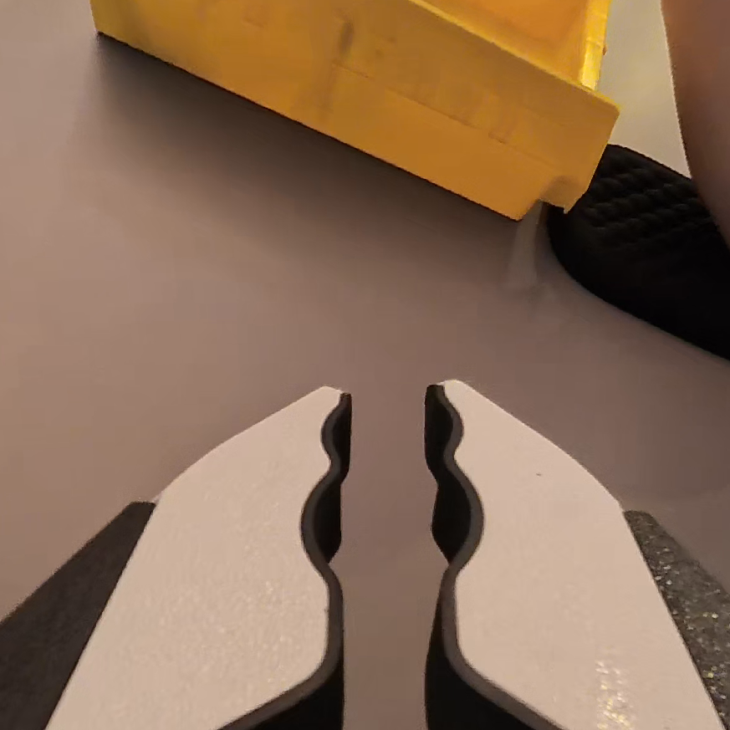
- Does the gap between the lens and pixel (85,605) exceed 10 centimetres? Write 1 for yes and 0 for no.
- 0
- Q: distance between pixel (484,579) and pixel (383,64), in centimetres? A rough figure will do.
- That's roughly 32 centimetres.
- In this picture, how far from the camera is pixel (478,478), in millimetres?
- Pixel (478,478) sits about 98 millimetres away.
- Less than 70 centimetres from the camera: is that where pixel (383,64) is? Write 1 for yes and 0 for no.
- 1
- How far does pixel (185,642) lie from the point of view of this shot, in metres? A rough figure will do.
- Estimated at 0.07 metres.
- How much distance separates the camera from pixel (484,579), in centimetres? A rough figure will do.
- Its depth is about 8 centimetres.
